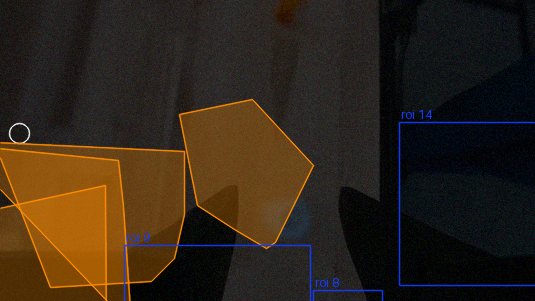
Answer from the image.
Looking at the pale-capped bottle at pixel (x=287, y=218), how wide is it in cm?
5.3 centimetres wide.

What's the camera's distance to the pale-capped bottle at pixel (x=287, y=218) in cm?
Maybe 28.4 centimetres.

